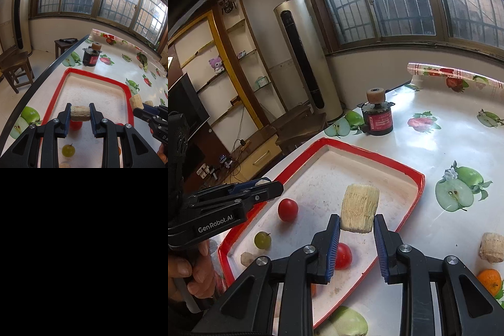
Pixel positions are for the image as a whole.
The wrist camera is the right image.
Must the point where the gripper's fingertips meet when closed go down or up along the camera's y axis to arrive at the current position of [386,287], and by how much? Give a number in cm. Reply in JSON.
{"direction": "down", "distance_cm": 8.2}

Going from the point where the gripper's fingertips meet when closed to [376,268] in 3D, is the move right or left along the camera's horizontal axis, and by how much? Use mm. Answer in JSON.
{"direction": "right", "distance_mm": 25}

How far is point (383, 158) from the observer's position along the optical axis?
8.50 inches

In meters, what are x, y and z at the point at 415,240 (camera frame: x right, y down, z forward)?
(0.090, 0.084, 0.152)

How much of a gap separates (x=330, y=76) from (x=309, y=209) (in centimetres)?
187.8

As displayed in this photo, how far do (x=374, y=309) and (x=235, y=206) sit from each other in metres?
0.165

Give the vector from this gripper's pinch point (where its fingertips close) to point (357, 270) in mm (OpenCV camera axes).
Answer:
(5, 70, 25)

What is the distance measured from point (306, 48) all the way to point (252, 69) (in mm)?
689

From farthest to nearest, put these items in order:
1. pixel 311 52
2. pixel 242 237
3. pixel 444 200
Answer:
pixel 311 52, pixel 242 237, pixel 444 200

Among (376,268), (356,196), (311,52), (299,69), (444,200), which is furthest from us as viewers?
(299,69)

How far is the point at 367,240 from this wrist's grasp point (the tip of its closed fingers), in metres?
0.065

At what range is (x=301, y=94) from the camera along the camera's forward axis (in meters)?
1.977

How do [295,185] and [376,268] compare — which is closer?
[376,268]

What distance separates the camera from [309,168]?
0.295 meters

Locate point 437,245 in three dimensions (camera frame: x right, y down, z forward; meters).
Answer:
(0.112, 0.088, 0.137)

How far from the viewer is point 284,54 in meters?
1.595

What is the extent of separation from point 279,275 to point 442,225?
0.589 ft

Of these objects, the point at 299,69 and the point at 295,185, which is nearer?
the point at 295,185

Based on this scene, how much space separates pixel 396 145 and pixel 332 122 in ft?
5.805

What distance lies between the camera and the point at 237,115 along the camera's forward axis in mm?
1603

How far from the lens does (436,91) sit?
37.2cm

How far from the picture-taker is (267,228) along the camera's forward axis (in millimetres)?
231

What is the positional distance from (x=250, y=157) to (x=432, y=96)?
1656 mm

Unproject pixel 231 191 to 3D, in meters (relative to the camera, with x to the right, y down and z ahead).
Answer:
(-0.134, 0.026, 0.168)

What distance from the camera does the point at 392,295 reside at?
0.388 feet

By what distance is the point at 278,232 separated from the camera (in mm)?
220

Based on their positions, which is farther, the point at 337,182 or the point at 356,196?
the point at 337,182
